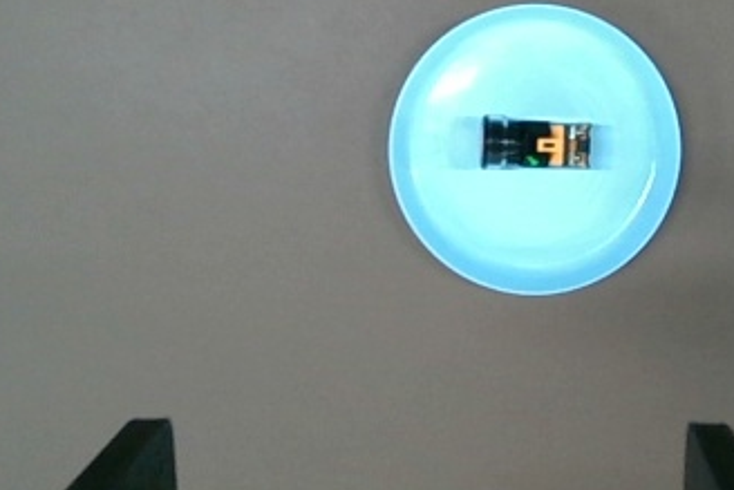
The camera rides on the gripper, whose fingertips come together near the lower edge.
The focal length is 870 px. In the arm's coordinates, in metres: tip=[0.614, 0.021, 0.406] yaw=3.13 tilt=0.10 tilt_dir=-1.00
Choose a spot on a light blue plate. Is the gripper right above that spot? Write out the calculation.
Light blue plate: pixel (524, 229)
Going straight down, the gripper lands at: (504, 235)
Offset right in the picture ≈ 0.013 m
Offset up in the picture ≈ 0.004 m
Picture right, in the arm's axes = (cos(yaw), sin(yaw)) = (cos(3.13), sin(3.13)) = (-1.000, 0.012)
Picture up, in the arm's axes = (-sin(yaw), cos(yaw)) = (-0.012, -1.000)
Move = offset right · picture right + offset up · picture up = 0.013 · (-1.000, 0.012) + 0.004 · (-0.012, -1.000) = (-0.013, -0.004) m
Goal = tip + move = (0.614, 0.021) + (-0.013, -0.004) = (0.601, 0.017) m
Distance to move = √((-0.013)² + (-0.004)²) = 0.014 m
Lined up (within 0.02 m)? 0.014 < 0.02, so yes
